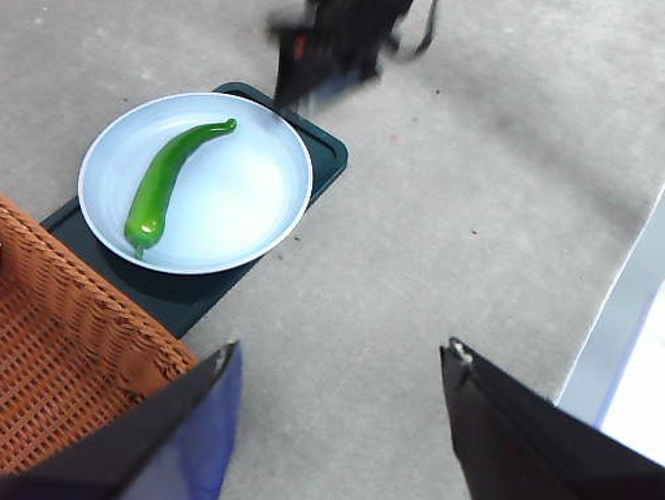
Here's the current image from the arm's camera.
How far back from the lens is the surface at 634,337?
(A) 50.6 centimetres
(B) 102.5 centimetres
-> A
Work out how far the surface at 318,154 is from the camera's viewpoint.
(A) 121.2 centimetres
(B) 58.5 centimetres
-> B
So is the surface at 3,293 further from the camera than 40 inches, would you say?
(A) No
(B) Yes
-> A
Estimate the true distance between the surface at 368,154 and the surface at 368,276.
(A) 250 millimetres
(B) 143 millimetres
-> B
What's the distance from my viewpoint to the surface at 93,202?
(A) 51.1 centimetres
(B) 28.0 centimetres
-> A
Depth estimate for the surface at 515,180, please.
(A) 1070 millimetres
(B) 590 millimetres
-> B
